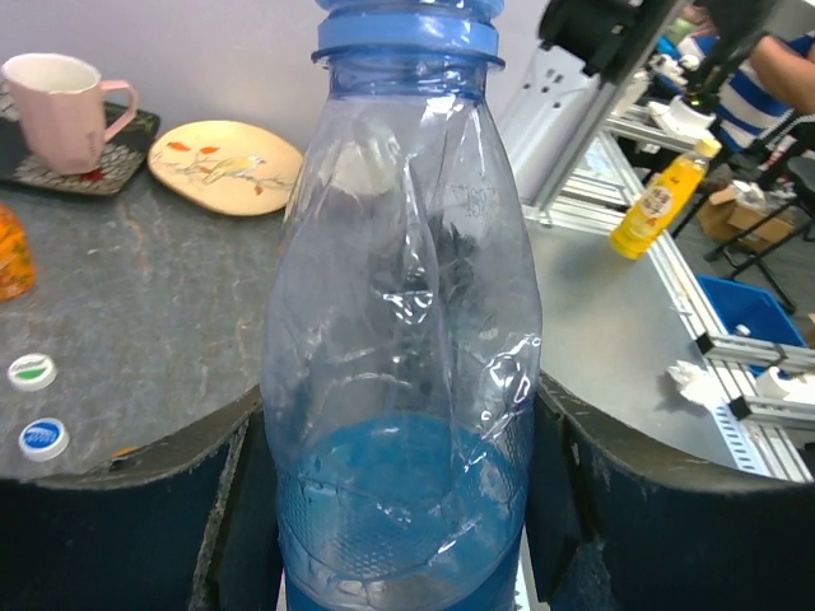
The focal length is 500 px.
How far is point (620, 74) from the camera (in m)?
0.451
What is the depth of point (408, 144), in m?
0.085
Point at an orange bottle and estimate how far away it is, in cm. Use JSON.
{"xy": [18, 274], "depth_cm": 46.3}
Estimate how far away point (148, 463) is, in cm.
7.5
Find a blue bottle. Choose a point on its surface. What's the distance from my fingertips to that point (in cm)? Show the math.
Where the fingertips would meet: at (409, 369), depth: about 14.9 cm
Blue bottle: at (403, 359), depth: about 8.6 cm
Ahead = object depth - fingertip depth = 8.6 - 14.9 = -6.3 cm
Right of the fingertips: about 0.0 cm
Down from the fingertips: about -1.0 cm
Distance = sqrt(ahead^2 + right^2 + down^2) = sqrt((-6.3)^2 + 0.0^2 + (-1.0)^2) = 6.4 cm
